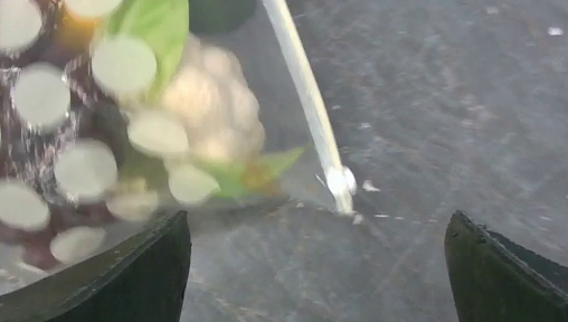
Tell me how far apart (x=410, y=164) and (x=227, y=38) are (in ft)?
0.541

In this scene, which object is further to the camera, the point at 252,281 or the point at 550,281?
the point at 252,281

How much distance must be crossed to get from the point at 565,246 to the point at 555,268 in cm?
29.3

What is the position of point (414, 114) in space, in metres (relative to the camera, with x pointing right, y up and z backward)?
(0.099, 0.035, -0.359)

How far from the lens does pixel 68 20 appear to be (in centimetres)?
24.4

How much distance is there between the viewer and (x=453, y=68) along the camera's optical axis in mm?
367

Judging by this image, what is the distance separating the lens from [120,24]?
0.246 metres

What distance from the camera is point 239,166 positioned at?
0.273m

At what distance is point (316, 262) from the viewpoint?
0.337m

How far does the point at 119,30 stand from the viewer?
24.5 cm

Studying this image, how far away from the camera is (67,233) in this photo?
0.869ft

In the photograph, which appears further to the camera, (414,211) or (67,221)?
(414,211)

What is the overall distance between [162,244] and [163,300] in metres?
0.014

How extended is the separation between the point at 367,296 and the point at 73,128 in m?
0.213

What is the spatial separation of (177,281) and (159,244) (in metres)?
0.019

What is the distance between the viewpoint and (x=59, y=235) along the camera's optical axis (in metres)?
0.264

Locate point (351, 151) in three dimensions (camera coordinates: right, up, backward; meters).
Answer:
(0.050, 0.007, -0.353)

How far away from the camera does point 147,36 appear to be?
0.813 feet

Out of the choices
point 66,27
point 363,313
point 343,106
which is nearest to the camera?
point 66,27

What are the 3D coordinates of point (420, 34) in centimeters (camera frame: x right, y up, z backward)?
(10.8, 10.0, -37.4)

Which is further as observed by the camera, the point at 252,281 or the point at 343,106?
the point at 343,106

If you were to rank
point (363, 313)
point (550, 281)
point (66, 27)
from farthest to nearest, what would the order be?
point (363, 313)
point (66, 27)
point (550, 281)

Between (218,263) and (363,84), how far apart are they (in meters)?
0.169
